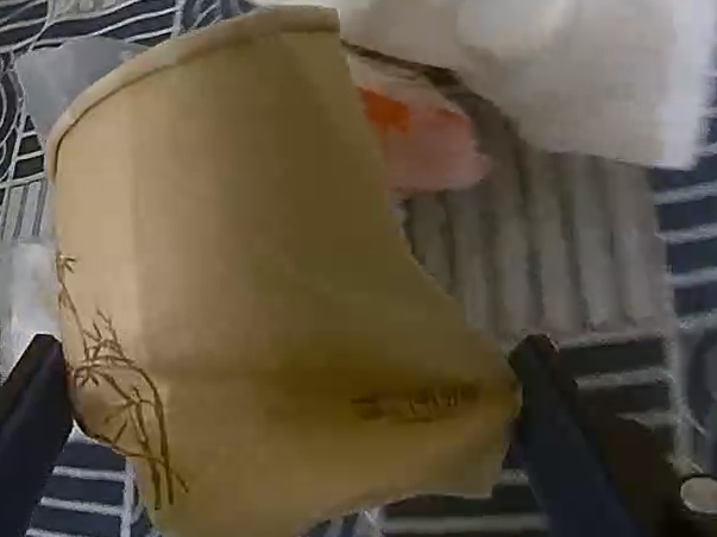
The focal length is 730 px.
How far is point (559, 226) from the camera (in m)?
0.174
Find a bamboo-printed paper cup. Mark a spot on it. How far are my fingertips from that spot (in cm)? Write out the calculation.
Where the fingertips would meet: at (290, 369), depth ≈ 12.9 cm
Bamboo-printed paper cup: at (257, 259), depth ≈ 9.6 cm
Forward = object depth − fingertip depth = 9.6 − 12.9 = -3.3 cm
Right of the fingertips ≈ -0.5 cm
Down from the fingertips ≈ -2.4 cm
Distance = √(forward² + right² + down²) = √((-3.3)² + (-0.5)² + (-2.4)²) = 4.1 cm
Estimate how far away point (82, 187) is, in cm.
10.4
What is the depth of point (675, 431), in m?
0.139
